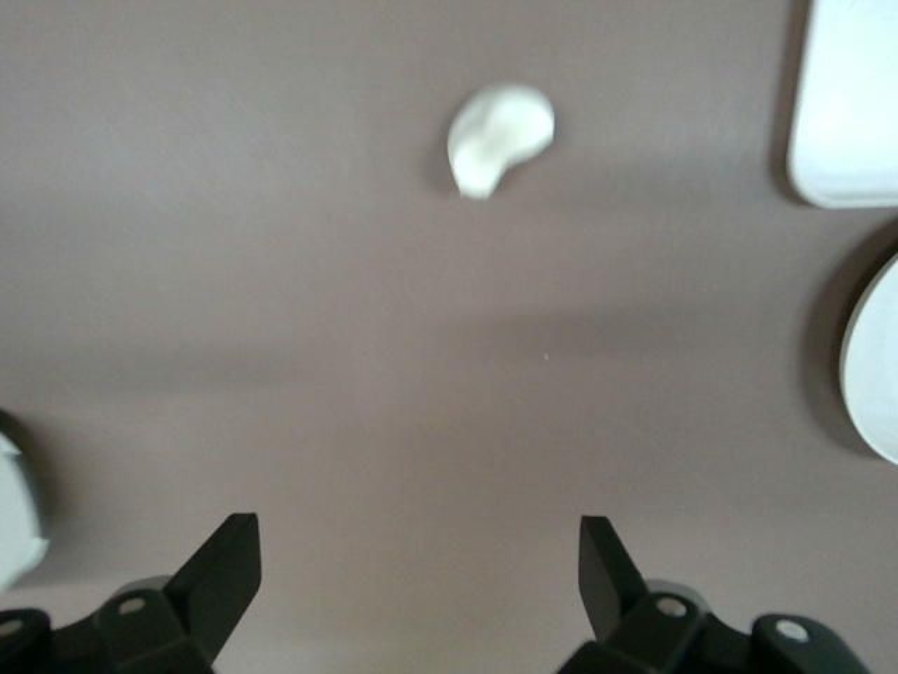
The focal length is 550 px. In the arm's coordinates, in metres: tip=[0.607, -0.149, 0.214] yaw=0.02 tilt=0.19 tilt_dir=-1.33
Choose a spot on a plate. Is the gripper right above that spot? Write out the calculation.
Plate: pixel (867, 375)
Where the gripper would land: (425, 349)
Offset right in the picture ≈ 0.319 m
Offset up in the picture ≈ -0.027 m
Picture right, in the arm's axes = (cos(yaw), sin(yaw)) = (cos(0.02), sin(0.02)) = (1.000, 0.020)
Picture up, in the arm's axes = (-sin(yaw), cos(yaw)) = (-0.020, 1.000)
Move = offset right × picture right + offset up × picture up = 0.319 × (1.000, 0.020) + (-0.027) × (-0.020, 1.000) = (0.320, -0.021) m
Target = tip + move = (0.607, -0.149) + (0.320, -0.021) = (0.927, -0.170) m
Length of the move = √(0.320² + (-0.021)²) = 0.321 m
Lined up (within 0.02 m)? 0.321 ≥ 0.02, so no
